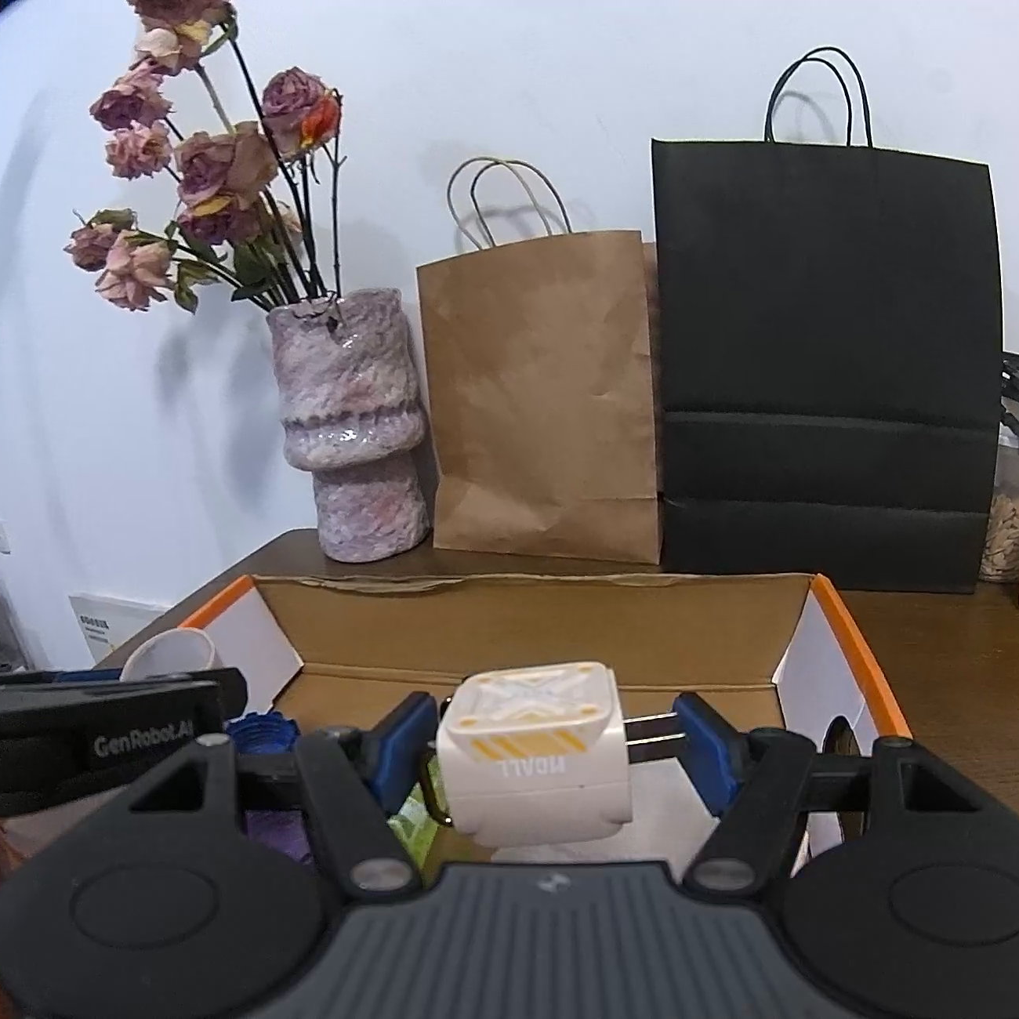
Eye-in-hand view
**Question:** When painting this scene from back to front, would the blue lid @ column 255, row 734 be painted before the stone vase?
**Answer:** no

**Question:** If a slot were cut just big enough for the stone vase to pass through lying flat, could the white cube charger also pass through it?
**Answer:** yes

**Question:** After swapping the positions of the white cube charger and the stone vase in an editor, which side of the stone vase is the white cube charger on, left or right?
**Answer:** left

**Question:** Is the arm more likely to bump nearby things while moving the white cube charger than while moving the stone vase?
**Answer:** no

**Question:** Would 'it's to the left of the stone vase' be a correct hint for locating the white cube charger in this photo?
**Answer:** no

**Question:** If the camera moved only as far as the blue lid is away, would it still fall short of the white cube charger?
**Answer:** no

